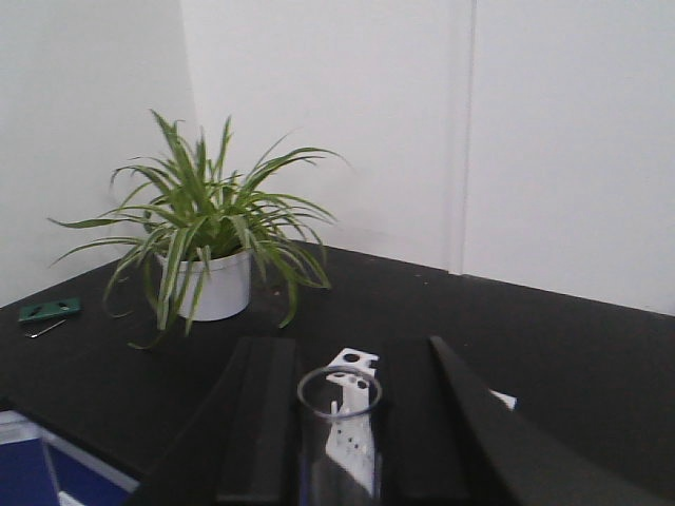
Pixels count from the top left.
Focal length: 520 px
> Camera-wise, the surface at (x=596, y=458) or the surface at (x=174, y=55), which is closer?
surface at (x=596, y=458)
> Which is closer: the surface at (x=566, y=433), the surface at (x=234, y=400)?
surface at (x=234, y=400)
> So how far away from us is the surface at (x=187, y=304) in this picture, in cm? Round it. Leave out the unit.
96
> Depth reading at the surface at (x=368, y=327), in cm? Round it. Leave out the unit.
94
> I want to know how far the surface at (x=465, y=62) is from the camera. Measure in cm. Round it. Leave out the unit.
101
